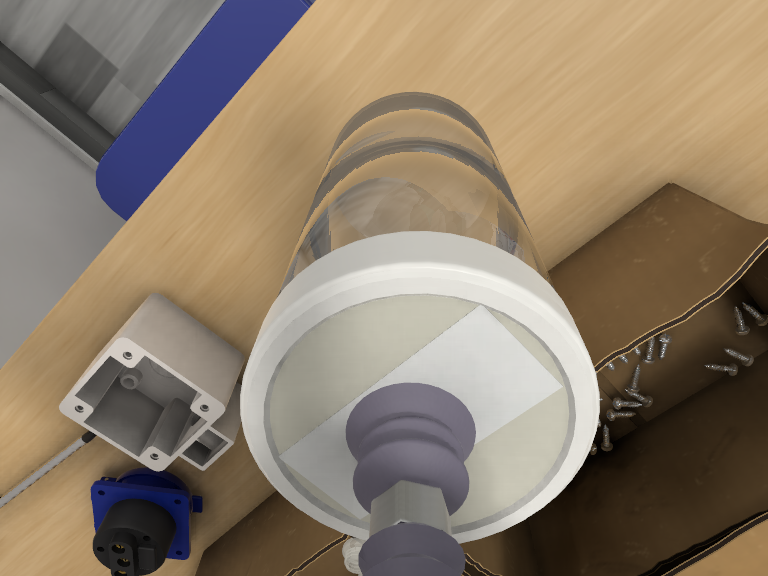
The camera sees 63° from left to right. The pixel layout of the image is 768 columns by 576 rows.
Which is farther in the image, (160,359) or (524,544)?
(524,544)

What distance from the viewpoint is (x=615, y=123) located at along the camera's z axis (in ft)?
0.810

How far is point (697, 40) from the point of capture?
0.761 ft

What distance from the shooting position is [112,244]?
27.8 centimetres

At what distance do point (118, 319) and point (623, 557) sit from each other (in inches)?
9.91

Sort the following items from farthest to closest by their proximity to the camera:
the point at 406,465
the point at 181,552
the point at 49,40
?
the point at 49,40 → the point at 181,552 → the point at 406,465

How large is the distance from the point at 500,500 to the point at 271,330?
0.192 ft

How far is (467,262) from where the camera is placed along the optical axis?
0.105 m

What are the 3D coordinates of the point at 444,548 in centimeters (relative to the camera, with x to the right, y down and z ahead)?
(0.9, 3.8, 9.1)

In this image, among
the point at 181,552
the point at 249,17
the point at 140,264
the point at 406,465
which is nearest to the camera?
the point at 406,465

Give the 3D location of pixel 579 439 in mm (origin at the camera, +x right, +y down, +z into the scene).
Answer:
(36, 28, 117)

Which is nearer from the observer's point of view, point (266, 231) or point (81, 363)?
point (266, 231)

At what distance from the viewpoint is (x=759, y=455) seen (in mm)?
259

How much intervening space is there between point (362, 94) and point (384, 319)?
0.522 feet

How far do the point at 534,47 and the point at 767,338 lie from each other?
0.172 metres

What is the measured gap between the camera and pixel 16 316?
66.2cm

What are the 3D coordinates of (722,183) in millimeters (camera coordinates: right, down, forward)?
(139, -43, 257)

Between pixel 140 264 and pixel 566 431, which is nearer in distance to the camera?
pixel 566 431

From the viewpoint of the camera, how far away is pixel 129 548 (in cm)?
30.6

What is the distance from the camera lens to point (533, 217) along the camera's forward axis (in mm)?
266

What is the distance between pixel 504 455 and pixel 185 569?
32.5 centimetres

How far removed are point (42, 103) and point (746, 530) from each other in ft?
3.347

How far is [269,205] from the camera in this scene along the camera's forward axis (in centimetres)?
26.7
